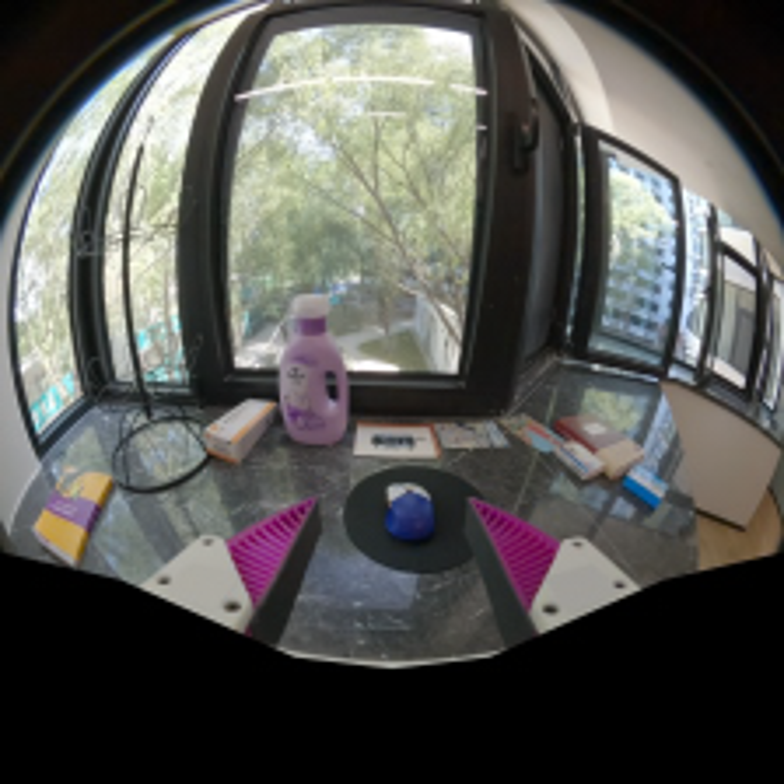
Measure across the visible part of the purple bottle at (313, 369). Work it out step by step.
True size ≈ 11.1 cm
Edges: (281, 369), (344, 369)
Apparent size = 344 − 281 = 63 px
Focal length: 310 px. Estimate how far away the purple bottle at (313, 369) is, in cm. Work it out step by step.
Distance = focal length × true size / apparent size = 310 × 11.1 / 63 = 54.6 cm
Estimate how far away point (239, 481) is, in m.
0.449
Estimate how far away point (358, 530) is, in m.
0.387
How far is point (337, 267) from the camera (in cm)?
59.7
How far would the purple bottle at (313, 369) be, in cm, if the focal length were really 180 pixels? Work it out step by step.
Distance = focal length × true size / apparent size = 180 × 11.1 / 63 = 31.7 cm
